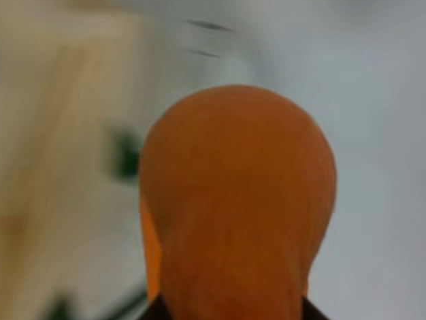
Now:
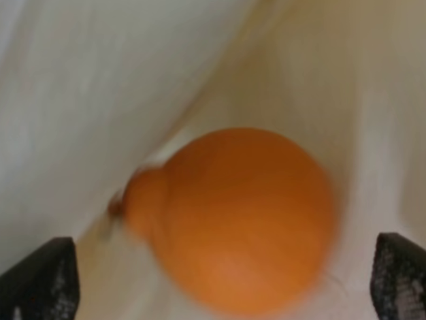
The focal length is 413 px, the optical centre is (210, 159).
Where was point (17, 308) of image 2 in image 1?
on the gripper
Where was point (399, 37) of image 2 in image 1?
[140, 89]
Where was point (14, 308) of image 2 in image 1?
on the gripper
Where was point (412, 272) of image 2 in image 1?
on the gripper
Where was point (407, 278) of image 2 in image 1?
on the gripper
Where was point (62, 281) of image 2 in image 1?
on the gripper
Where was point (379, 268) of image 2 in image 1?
on the gripper
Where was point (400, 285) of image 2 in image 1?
on the gripper
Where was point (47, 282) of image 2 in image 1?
on the gripper
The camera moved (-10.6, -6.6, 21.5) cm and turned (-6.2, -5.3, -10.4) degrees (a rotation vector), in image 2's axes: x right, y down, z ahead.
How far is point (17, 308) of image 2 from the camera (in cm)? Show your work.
Match in image 1: it moves with the camera, so can't triangulate
Depth by eye: about 8.7 cm
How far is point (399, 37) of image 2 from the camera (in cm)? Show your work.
Match in image 1: (140, 89)
Lens distortion: small
With the camera's turn undone = (140, 89) rotated by (6.2, 5.3, 10.4) degrees = (195, 35)
Disparity in x = 195 - 399 = -204 px
Pixels from centre = 195 - 210 = -15 px
Depth = (focal length * move right - pixels from centre * move ahead) / disparity = (413 * (-10.6) - (-15) * 21.5) / (-204) = (-4377.8 - (-322.5)) / (-204) = -4055.3 / (-204) = 19.9 cm
